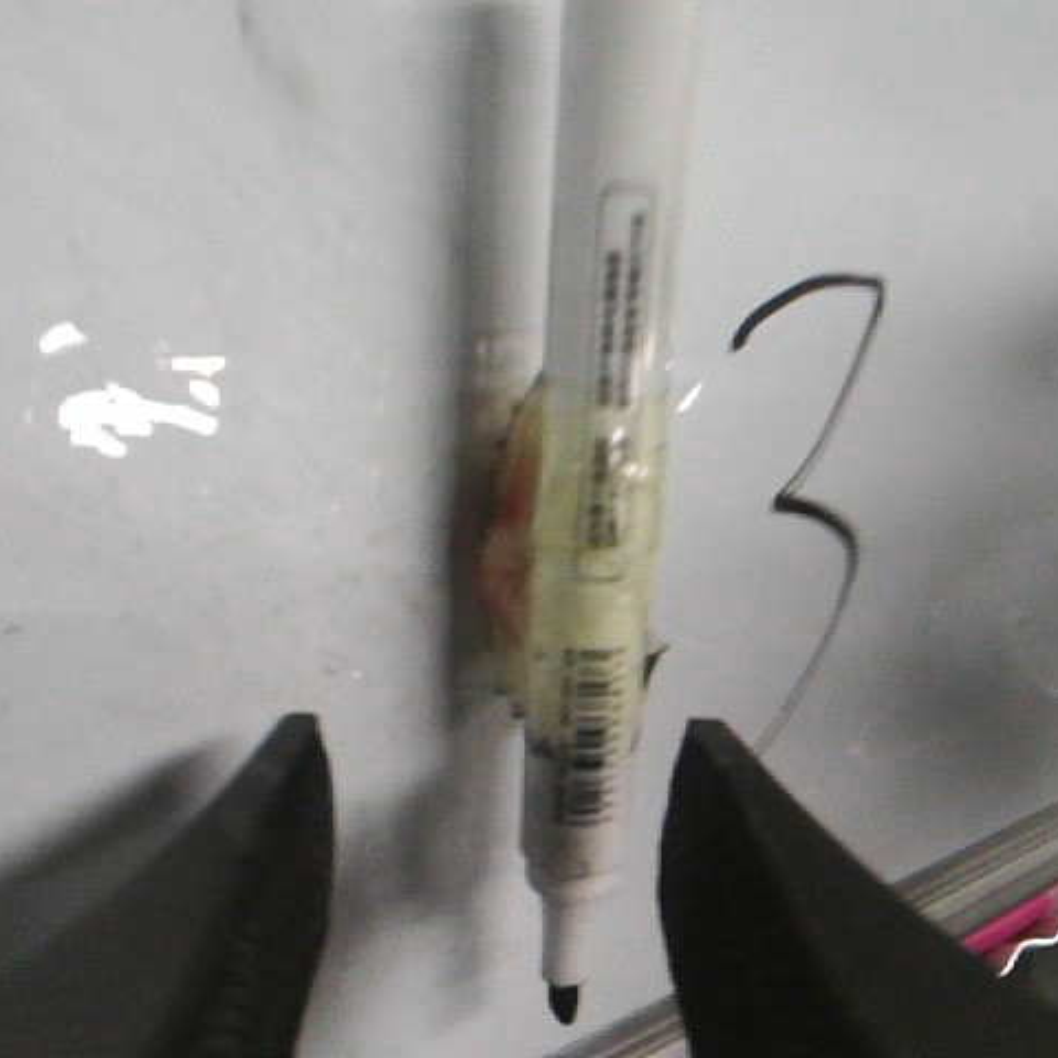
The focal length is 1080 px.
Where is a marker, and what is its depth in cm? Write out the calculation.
Pixel: (627, 49)
Edges: (534, 504), (659, 513)
Span in the image = sqrt((659 - 534)^2 + (513 - 504)^2) = 125 px
True span: about 1.4 cm
Distance = focal length * true span / span in the image = 1080 * 1.4 / 125 = 12.1 cm
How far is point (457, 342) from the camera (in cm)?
13.1
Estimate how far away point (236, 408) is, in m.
0.118
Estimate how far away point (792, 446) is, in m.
0.173
